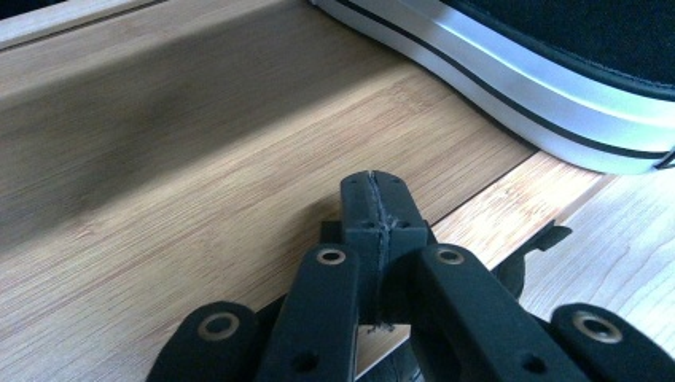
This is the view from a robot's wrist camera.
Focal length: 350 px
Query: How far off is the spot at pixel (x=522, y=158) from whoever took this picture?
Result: Looks like 126 millimetres.
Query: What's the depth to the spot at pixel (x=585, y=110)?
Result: The depth is 105 millimetres.
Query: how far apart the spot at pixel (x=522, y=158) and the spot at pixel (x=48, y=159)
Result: Around 178 millimetres.
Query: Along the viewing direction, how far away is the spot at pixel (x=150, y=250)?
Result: 109 millimetres from the camera.
